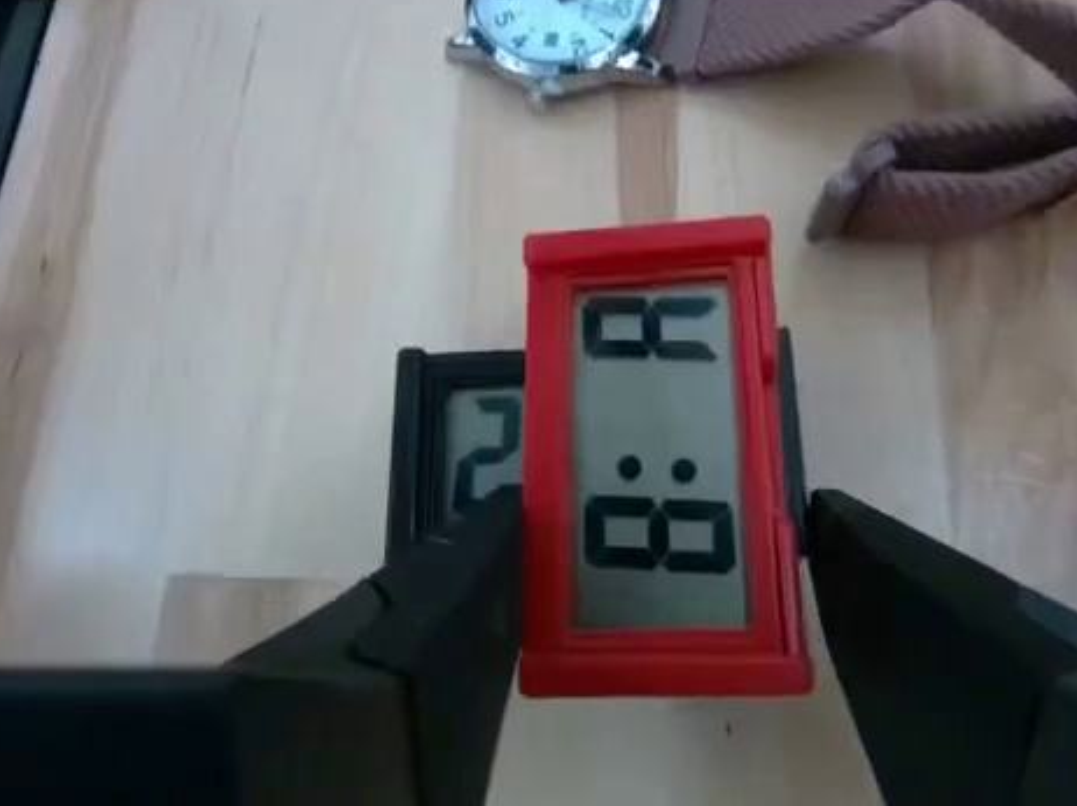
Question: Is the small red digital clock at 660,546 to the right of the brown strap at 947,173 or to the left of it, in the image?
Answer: left

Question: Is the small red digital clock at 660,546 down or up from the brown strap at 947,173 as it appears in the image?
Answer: down

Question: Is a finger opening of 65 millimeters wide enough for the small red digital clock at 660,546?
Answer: yes

